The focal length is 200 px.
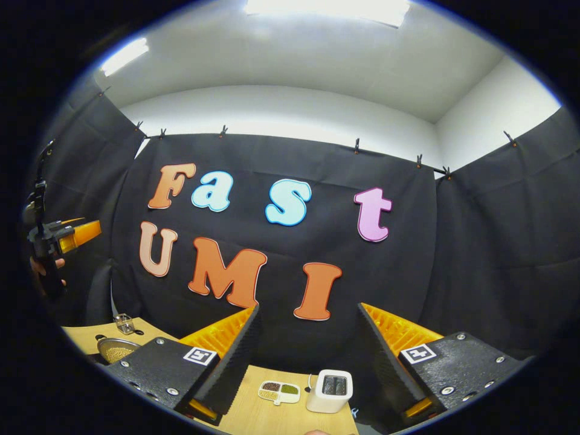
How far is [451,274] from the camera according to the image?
0.67m

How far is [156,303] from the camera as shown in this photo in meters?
0.84

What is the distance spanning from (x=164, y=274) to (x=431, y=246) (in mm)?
1470

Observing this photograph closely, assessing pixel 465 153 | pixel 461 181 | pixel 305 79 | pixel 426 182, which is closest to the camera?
pixel 461 181

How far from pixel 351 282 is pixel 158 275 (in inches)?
41.52

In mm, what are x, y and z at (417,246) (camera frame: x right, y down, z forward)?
(653, 167, 835)

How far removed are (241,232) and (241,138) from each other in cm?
69.5

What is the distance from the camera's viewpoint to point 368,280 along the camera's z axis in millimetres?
814

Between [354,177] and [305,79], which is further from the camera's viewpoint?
[305,79]

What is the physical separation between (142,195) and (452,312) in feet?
6.36

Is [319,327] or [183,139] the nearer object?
[319,327]

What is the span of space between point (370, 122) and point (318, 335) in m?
2.25

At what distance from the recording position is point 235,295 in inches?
32.62

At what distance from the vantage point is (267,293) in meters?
0.83

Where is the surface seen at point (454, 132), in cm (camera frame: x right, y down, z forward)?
(173.2, -108.5, 131.8)

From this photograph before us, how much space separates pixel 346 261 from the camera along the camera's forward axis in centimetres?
85.4

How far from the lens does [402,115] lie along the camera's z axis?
1816 mm

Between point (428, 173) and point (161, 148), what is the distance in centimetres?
190.2

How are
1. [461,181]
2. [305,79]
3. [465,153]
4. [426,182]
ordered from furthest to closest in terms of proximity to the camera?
[305,79], [465,153], [426,182], [461,181]

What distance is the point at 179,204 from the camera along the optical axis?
98.9cm

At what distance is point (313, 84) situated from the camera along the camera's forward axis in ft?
5.92

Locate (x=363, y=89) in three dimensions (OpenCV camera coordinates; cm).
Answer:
(80.4, -171.1, 167.1)

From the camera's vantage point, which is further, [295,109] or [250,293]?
[295,109]
